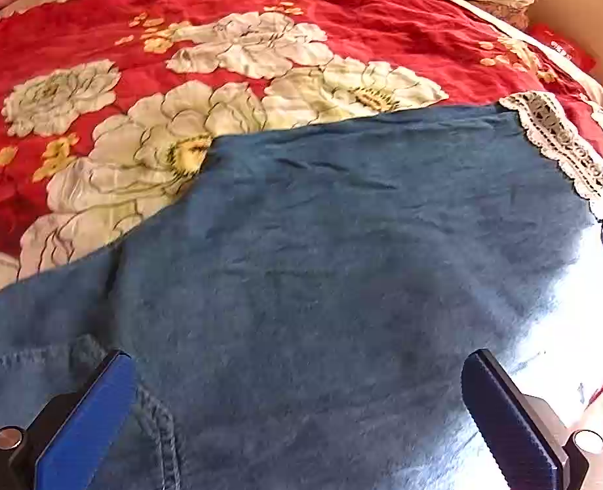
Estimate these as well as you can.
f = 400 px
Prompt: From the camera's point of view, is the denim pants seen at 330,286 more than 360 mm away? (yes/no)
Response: No

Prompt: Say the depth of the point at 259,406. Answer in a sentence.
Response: From the lens, the point at 259,406 is about 145 mm away.

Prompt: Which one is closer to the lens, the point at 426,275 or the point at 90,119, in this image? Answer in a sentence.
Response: Of the two, the point at 426,275 and the point at 90,119, the one nearest the camera is the point at 426,275.

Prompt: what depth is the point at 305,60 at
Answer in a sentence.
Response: In this image, the depth of the point at 305,60 is roughly 332 mm.

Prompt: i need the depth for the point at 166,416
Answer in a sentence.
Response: The distance from the camera to the point at 166,416 comes out to 137 mm.

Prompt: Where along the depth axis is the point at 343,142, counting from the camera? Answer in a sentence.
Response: The estimated depth of the point at 343,142 from the camera is 236 mm.

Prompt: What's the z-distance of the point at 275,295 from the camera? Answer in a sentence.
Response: Relative to the camera, the point at 275,295 sits at a depth of 173 mm.

